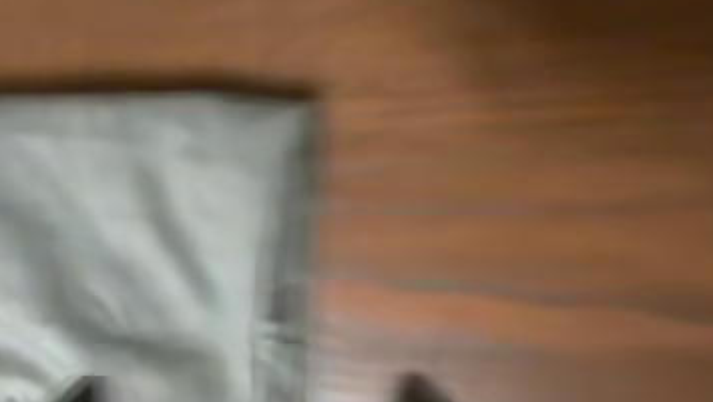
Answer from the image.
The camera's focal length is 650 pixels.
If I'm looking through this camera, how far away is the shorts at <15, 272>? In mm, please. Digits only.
236
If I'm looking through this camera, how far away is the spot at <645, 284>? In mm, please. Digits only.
223
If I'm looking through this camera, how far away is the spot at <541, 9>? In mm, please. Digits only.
229
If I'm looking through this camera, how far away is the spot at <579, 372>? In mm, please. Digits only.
225
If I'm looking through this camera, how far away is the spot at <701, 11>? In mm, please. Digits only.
222
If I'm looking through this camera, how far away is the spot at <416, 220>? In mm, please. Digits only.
233
